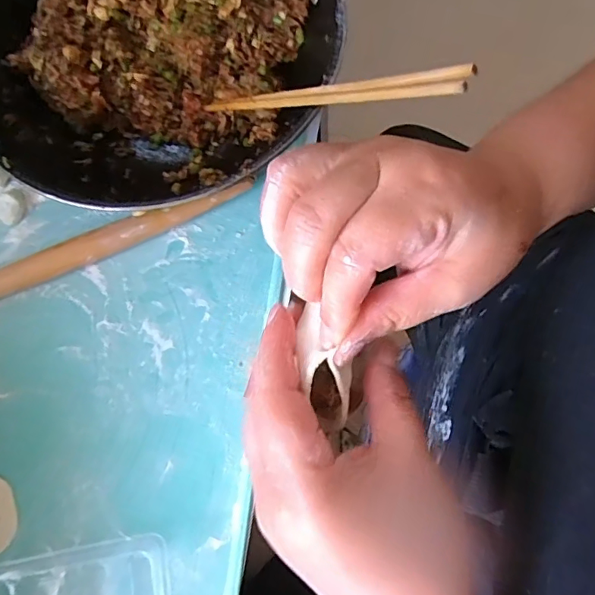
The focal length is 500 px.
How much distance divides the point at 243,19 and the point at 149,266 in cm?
23.5

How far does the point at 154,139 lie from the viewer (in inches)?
19.03

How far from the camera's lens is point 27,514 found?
0.412m

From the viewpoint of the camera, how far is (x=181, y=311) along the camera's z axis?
44.3cm

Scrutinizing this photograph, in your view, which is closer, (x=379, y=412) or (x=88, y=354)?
(x=379, y=412)

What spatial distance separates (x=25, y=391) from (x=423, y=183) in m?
0.400

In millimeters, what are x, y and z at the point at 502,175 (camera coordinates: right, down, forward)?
(77, -46, 182)

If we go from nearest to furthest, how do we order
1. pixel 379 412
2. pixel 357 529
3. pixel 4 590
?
pixel 357 529, pixel 379 412, pixel 4 590

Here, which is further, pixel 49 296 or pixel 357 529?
pixel 49 296

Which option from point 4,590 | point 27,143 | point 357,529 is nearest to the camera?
point 357,529

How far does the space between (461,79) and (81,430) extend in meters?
0.391

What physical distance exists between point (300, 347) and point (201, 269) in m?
0.270

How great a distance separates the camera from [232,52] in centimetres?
45.1

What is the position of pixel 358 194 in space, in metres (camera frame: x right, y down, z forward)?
(0.020, -0.034, 0.165)

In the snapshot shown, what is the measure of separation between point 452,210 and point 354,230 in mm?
34

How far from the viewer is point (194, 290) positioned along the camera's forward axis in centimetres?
44.6

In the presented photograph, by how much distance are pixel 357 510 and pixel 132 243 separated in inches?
13.47

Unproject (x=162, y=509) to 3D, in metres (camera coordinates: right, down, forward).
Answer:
(-0.104, 0.165, 0.404)

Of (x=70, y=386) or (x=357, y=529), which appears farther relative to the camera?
(x=70, y=386)

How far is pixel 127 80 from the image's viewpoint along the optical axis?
17.70 inches

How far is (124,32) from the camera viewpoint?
45.1 centimetres

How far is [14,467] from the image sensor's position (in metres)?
0.423

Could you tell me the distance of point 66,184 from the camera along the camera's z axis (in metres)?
0.417
